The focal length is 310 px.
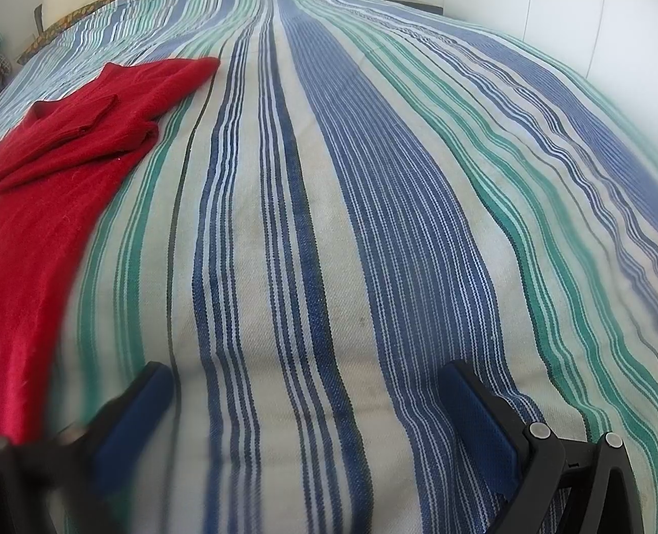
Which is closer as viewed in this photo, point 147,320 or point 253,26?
point 147,320

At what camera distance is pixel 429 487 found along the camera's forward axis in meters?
0.070

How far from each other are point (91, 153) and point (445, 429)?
23.1 centimetres

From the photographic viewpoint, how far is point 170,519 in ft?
0.195

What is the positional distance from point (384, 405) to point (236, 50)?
0.360 meters

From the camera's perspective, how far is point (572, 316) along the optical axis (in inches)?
3.89

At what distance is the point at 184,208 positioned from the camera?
0.126m

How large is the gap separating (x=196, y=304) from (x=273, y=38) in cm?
35.0

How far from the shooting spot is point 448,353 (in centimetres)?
9.5

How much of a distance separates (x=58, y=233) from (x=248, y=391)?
12.4 centimetres

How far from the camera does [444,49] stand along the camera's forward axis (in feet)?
0.851

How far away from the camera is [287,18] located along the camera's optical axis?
0.409 metres

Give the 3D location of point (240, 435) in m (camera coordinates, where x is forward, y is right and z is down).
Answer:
(0.078, -0.025, 0.048)

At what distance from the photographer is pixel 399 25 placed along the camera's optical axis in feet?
1.120

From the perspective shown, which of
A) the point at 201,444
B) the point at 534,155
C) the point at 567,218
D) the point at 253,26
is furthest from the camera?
the point at 253,26

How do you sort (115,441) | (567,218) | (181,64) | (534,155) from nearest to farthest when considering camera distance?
(115,441) < (567,218) < (534,155) < (181,64)

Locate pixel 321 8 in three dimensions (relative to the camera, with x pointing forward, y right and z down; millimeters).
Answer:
(520, -3, -573)

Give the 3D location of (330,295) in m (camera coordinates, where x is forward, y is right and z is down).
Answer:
(0.102, 0.000, 0.009)

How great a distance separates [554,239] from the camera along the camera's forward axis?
0.120 meters

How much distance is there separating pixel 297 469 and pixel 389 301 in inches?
2.35

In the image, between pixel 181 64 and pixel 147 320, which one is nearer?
pixel 147 320

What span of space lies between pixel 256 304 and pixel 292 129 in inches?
4.28
